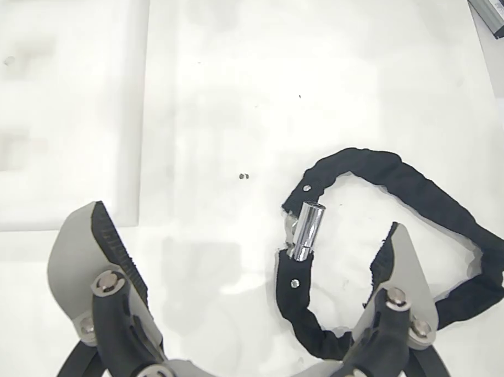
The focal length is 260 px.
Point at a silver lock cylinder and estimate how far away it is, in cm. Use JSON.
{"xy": [306, 231], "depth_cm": 21.0}
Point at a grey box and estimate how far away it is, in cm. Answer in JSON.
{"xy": [492, 8], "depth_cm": 100.5}
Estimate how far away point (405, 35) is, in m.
0.294
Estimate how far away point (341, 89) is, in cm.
27.7
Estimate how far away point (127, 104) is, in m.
0.232
